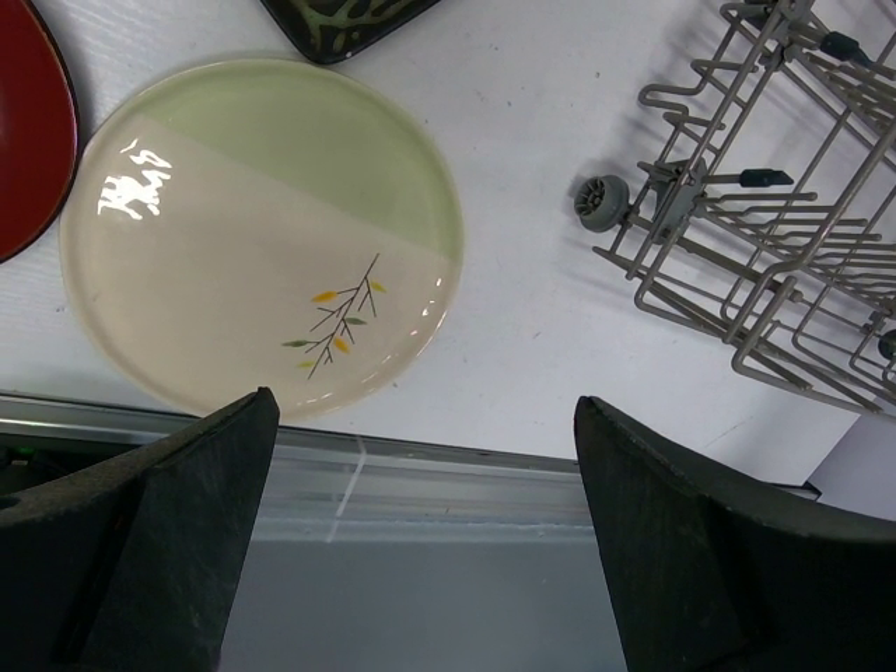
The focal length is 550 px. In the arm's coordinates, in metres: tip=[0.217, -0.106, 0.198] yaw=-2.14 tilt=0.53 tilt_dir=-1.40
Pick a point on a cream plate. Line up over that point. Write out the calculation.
Cream plate: at (262, 234)
Going straight down, the gripper lands at: (303, 212)
Offset right in the picture ≈ -0.024 m
Offset up in the picture ≈ -0.009 m
Picture right, in the arm's axes = (cos(yaw), sin(yaw)) = (cos(-2.14), sin(-2.14)) = (-0.539, -0.842)
Picture up, in the arm's axes = (-sin(yaw), cos(yaw)) = (0.842, -0.539)
Move = offset right × picture right + offset up × picture up = -0.024 × (-0.539, -0.842) + (-0.009) × (0.842, -0.539) = (0.005, 0.025) m
New position = tip + move = (0.217, -0.106) + (0.005, 0.025) = (0.222, -0.081) m
Distance to move = √(0.005² + 0.025²) = 0.025 m
Lined up to begin with (within 0.02 m)? 0.025 ≥ 0.02, so no
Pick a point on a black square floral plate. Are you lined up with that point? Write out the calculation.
Black square floral plate: at (328, 28)
Going straight down, the gripper lands at: (303, 212)
Offset right in the picture ≈ 0.018 m
Offset up in the picture ≈ 0.087 m
Picture right, in the arm's axes = (cos(yaw), sin(yaw)) = (cos(-2.14), sin(-2.14)) = (-0.539, -0.842)
Picture up, in the arm's axes = (-sin(yaw), cos(yaw)) = (0.842, -0.539)
Move = offset right × picture right + offset up × picture up = 0.018 × (-0.539, -0.842) + 0.087 × (0.842, -0.539) = (0.064, -0.062) m
New position = tip + move = (0.217, -0.106) + (0.064, -0.062) = (0.281, -0.168) m
Distance to move = √(0.064² + (-0.062)²) = 0.089 m
Lined up (within 0.02 m)? 0.089 ≥ 0.02, so no
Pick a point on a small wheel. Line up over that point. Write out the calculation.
Small wheel: at (602, 199)
Going straight down, the gripper lands at: (303, 212)
Offset right in the picture ≈ 0.172 m
Offset up in the picture ≈ -0.002 m
Picture right, in the arm's axes = (cos(yaw), sin(yaw)) = (cos(-2.14), sin(-2.14)) = (-0.539, -0.842)
Picture up, in the arm's axes = (-sin(yaw), cos(yaw)) = (0.842, -0.539)
Move = offset right × picture right + offset up × picture up = 0.172 × (-0.539, -0.842) + (-0.002) × (0.842, -0.539) = (-0.094, -0.144) m
New position = tip + move = (0.217, -0.106) + (-0.094, -0.144) = (0.123, -0.250) m
Distance to move = √((-0.094)² + (-0.144)²) = 0.172 m
Lined up to begin with (within 0.02 m)? 0.172 ≥ 0.02, so no
